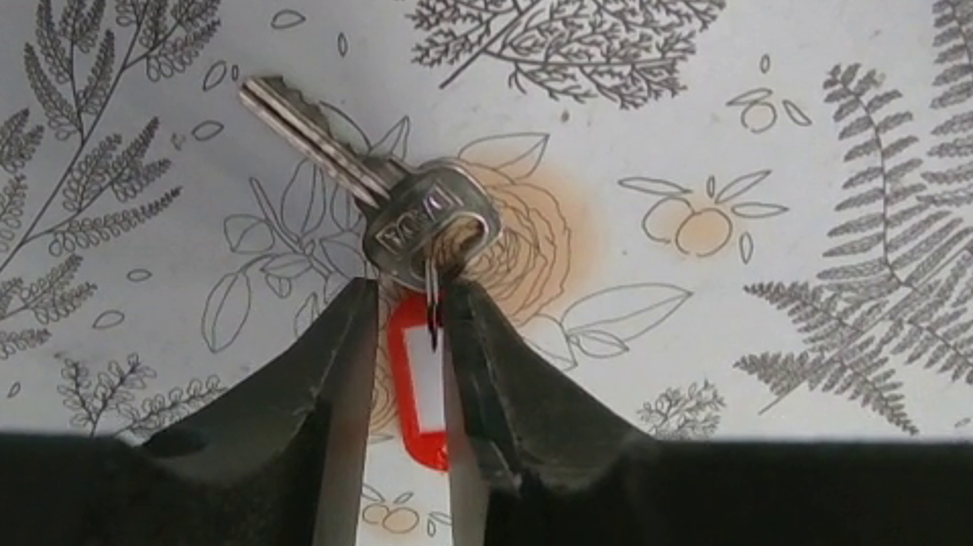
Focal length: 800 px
How far forward must the end effector still travel before its fingertips draw even with the silver key?
Answer: roughly 0.011 m
Distance between end-effector fingertips and the red tag?
Answer: roughly 0.026 m
State the lateral offset of the silver key with respect to the gripper tips.
Answer: left by 0.004 m
